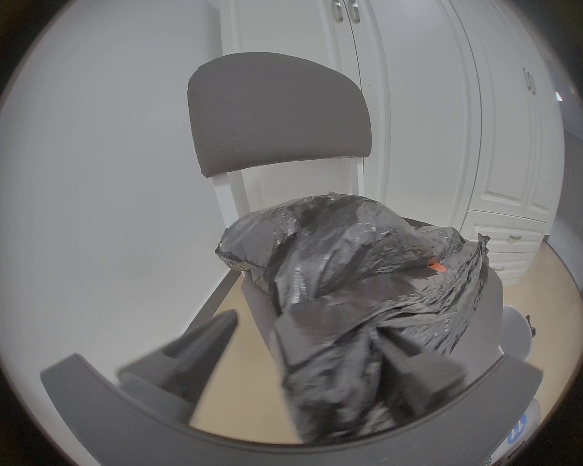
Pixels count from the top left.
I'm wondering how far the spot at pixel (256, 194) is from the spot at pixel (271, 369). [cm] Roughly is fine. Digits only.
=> 62
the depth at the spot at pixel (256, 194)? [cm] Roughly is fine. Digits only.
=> 55
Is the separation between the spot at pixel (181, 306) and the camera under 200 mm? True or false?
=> false
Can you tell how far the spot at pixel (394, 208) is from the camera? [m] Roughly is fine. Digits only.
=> 0.44
